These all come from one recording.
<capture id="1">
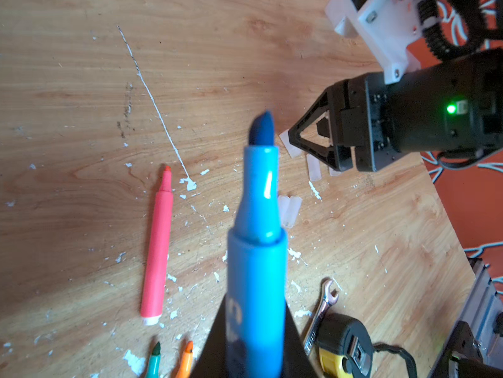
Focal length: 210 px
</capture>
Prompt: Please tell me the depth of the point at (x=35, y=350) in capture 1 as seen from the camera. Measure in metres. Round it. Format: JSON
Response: {"estimate_m": 0.14}

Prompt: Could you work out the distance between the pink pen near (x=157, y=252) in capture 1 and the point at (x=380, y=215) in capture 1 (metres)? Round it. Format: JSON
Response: {"estimate_m": 0.35}

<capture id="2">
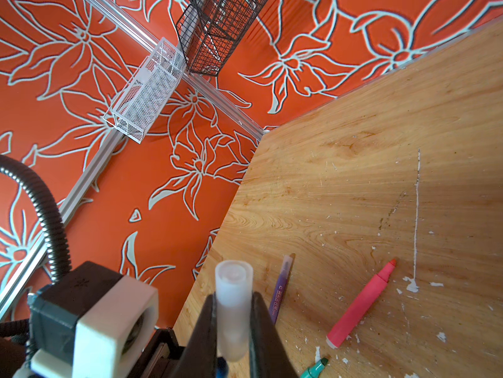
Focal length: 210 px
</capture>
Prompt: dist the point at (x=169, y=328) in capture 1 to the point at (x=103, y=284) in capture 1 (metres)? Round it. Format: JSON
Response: {"estimate_m": 0.06}

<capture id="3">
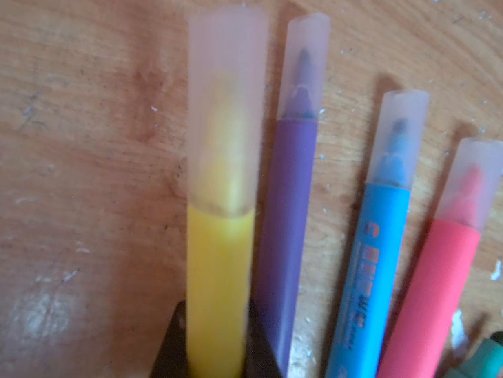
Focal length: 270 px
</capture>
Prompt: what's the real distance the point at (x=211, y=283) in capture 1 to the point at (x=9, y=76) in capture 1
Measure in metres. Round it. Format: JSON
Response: {"estimate_m": 0.23}

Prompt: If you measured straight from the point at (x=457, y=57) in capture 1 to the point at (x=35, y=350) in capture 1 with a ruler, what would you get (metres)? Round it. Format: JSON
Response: {"estimate_m": 0.33}

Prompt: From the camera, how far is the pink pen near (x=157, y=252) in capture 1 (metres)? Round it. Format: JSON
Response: {"estimate_m": 0.18}

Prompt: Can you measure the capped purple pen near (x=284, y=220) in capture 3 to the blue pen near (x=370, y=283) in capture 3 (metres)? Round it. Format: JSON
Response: {"estimate_m": 0.04}

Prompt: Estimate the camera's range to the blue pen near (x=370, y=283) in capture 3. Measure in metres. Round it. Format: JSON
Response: {"estimate_m": 0.11}

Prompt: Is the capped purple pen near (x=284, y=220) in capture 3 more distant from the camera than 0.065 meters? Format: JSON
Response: {"estimate": true}

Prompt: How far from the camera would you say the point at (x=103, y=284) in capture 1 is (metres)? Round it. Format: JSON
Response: {"estimate_m": 0.17}

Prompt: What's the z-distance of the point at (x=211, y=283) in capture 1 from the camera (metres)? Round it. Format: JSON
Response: {"estimate_m": 0.20}

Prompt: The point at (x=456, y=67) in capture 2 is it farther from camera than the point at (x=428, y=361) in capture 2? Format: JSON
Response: {"estimate": true}

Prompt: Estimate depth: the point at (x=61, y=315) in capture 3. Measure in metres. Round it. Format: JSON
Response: {"estimate_m": 0.09}

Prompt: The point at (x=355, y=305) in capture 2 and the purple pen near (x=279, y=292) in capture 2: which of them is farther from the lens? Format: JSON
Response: {"estimate": "purple pen near (x=279, y=292) in capture 2"}

